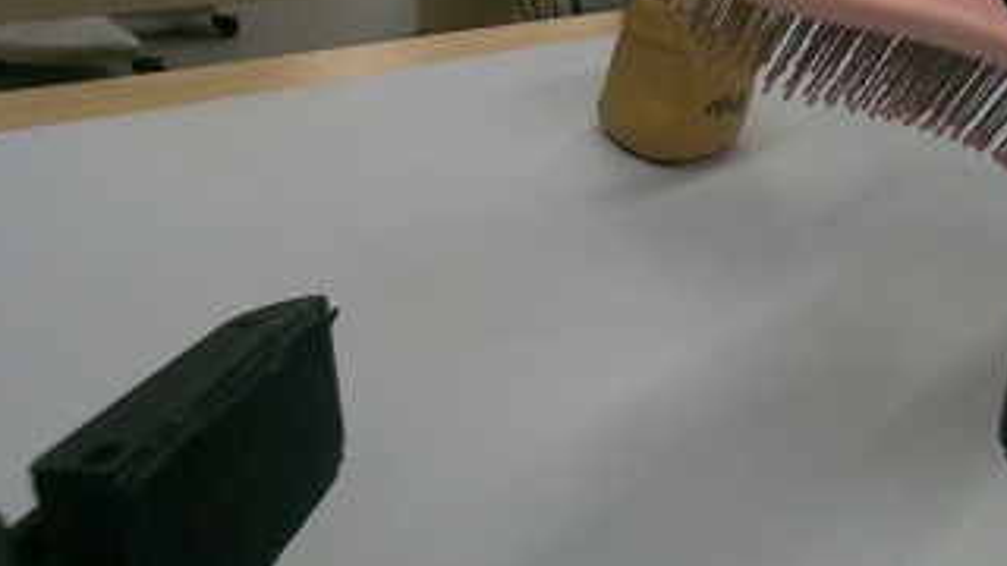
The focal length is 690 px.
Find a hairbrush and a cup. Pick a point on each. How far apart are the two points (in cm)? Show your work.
Hairbrush: pixel (888, 7), depth ≈ 13.8 cm
Cup: pixel (678, 77), depth ≈ 33.5 cm
Difference in the image plane ≈ 4.8 cm
Depth difference = 33.5 − 13.8 = 19.7 cm
Distance = √(difference in the image plane² + depth difference²) = √(4.8² + 19.7²) = 20.3 cm
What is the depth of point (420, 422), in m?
0.211
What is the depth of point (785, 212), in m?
0.342
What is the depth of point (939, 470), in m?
0.222
